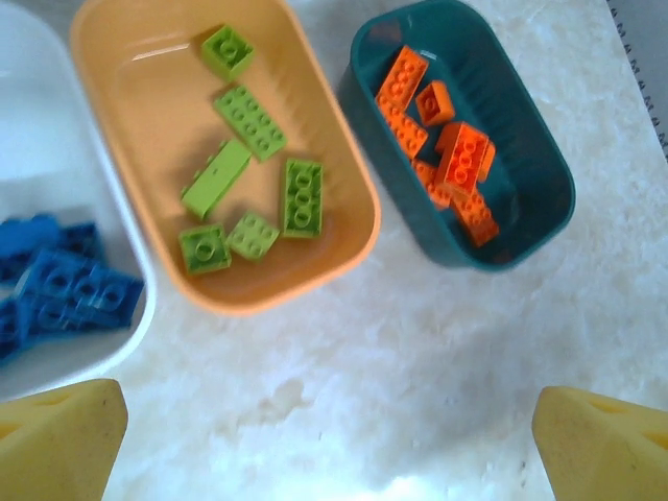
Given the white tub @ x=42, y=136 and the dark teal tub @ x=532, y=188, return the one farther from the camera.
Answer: dark teal tub
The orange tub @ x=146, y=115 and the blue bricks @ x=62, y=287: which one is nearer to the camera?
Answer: blue bricks
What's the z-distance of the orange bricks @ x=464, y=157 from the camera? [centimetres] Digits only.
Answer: 38.3
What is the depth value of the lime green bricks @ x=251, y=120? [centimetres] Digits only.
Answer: 34.9
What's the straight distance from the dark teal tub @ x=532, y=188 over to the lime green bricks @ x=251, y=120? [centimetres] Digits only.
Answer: 29.1
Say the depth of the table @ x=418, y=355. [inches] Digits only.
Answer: 15.0
